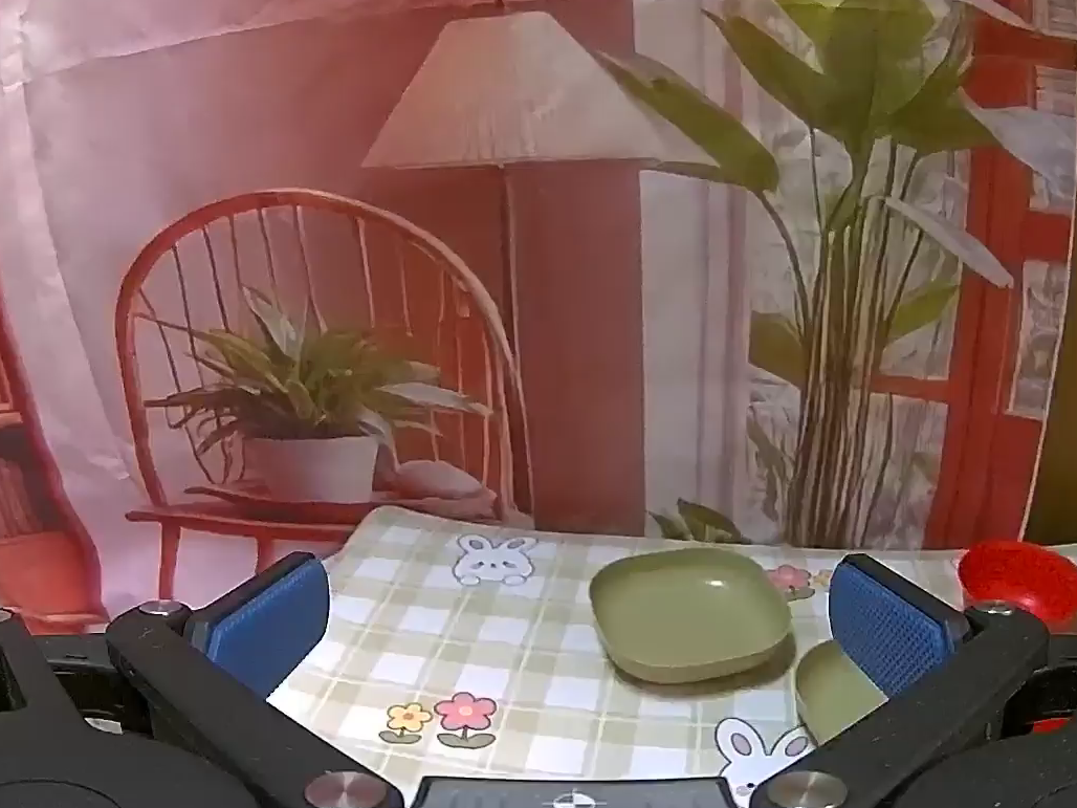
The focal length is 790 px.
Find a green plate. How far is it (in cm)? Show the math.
Location: (685, 615)
Endpoints: (598, 630), (784, 598)
Size in pixels = √((784 − 598)² + (630 − 598)²) = 189 px
True size ≈ 14.9 cm
Depth = focal length × true size ÷ size in pixels = 790 × 14.9 ÷ 189 = 62.3 cm
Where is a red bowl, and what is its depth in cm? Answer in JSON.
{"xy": [1029, 576], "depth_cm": 57.5}
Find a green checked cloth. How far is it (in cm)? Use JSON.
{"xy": [459, 657], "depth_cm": 56.5}
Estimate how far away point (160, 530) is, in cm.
80.8
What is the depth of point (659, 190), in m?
0.622
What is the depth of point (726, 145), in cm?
60.3
